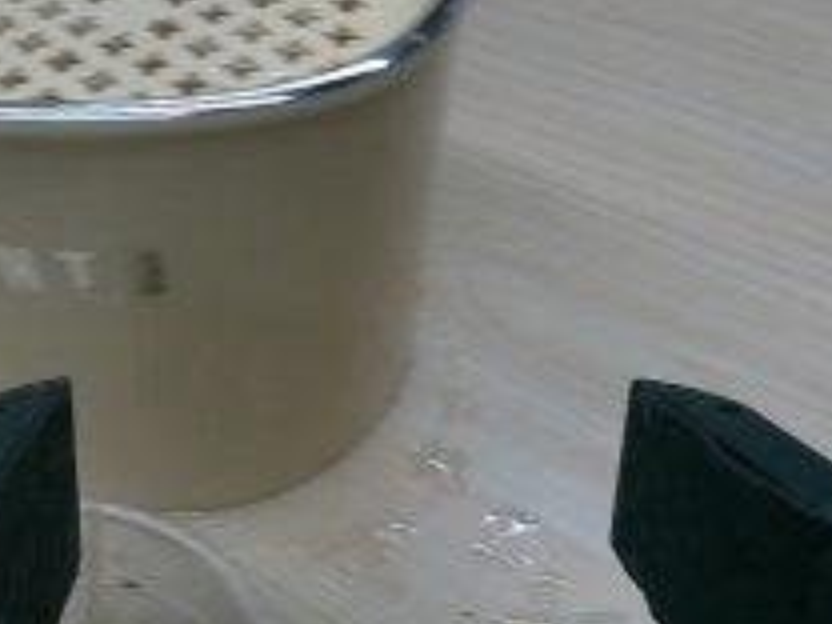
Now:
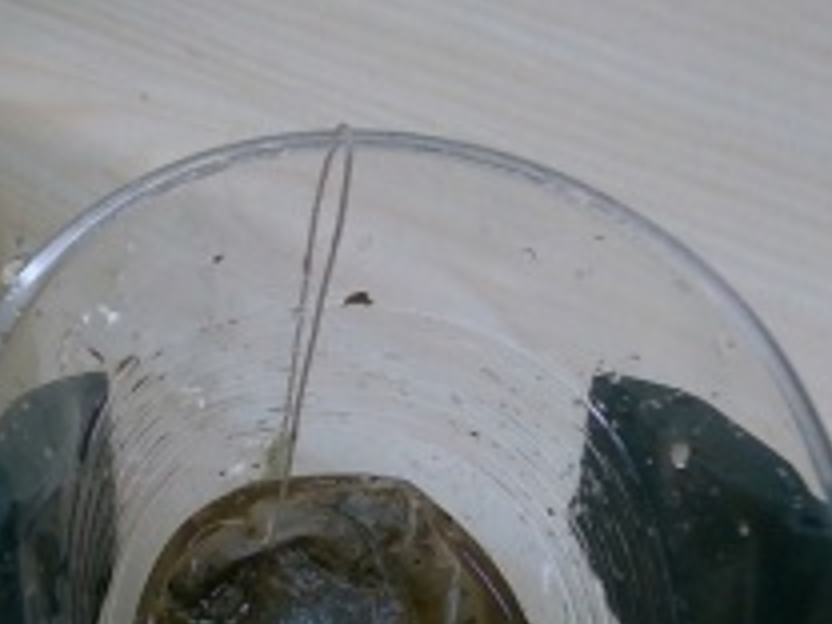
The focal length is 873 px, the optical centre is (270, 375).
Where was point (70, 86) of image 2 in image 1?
hidden
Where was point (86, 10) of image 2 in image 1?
hidden
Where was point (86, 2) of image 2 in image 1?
hidden
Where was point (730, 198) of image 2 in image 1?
out of view
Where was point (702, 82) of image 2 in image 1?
out of view
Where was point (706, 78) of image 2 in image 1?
out of view
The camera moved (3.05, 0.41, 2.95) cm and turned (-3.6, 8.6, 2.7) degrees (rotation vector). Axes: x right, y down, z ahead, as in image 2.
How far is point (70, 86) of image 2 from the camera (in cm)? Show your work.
Match in image 1: hidden, so can't triangulate
Estimated depth ≈ 27.1 cm
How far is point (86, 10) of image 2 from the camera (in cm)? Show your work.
Match in image 1: hidden, so can't triangulate
Estimated depth ≈ 29.2 cm
